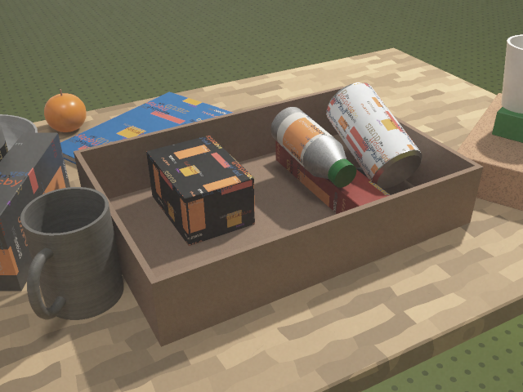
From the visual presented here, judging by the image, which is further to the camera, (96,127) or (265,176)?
(96,127)

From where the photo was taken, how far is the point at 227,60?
10.916 ft

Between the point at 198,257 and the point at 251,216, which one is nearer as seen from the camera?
the point at 198,257

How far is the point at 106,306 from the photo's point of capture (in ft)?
1.81

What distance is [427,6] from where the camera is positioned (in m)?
4.21

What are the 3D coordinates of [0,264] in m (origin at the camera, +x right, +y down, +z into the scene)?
(-0.253, 0.066, 0.558)

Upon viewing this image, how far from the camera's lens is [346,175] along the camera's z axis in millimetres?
642

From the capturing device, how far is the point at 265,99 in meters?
0.96

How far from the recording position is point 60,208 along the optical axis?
55.7cm

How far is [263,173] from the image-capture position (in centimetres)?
75.8

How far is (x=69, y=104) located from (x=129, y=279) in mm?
379

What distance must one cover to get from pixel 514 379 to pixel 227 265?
3.939 ft

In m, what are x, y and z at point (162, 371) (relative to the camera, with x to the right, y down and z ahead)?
(-0.085, 0.150, 0.493)

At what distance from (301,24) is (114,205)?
134.23 inches

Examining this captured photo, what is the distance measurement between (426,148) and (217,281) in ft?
1.07

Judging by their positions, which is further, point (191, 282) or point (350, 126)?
point (350, 126)

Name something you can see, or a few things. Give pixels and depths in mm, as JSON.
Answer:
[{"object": "box", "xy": [201, 189], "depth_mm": 610}, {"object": "can", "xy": [373, 135], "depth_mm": 661}]

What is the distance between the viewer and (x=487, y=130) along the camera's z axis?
0.75 meters
